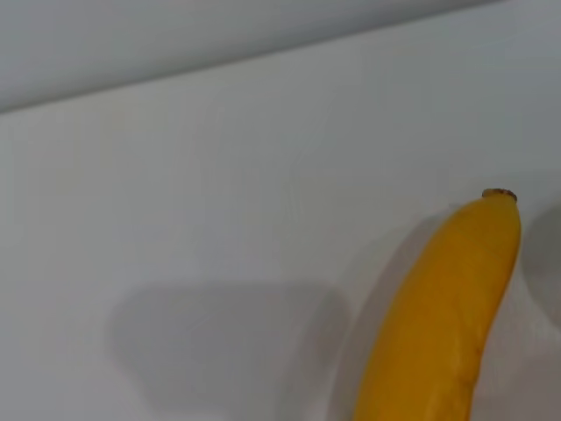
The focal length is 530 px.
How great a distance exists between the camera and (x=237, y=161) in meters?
0.320

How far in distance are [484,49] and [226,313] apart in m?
0.240

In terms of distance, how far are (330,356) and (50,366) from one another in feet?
0.469

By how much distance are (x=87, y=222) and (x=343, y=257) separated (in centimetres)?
14.9

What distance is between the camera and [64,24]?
315 mm

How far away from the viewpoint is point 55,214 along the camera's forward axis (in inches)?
12.43

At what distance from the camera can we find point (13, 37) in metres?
0.314

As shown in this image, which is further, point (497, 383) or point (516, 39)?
point (516, 39)

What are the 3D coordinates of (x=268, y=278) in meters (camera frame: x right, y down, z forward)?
(-0.003, 0.035, 0.284)

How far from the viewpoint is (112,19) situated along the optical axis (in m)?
0.321

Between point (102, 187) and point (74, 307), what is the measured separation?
0.243ft

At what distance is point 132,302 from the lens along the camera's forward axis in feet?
0.936

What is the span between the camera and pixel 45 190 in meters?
0.324

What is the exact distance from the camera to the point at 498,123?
12.80 inches

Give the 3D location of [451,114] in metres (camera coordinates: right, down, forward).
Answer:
(0.108, -0.060, 0.328)

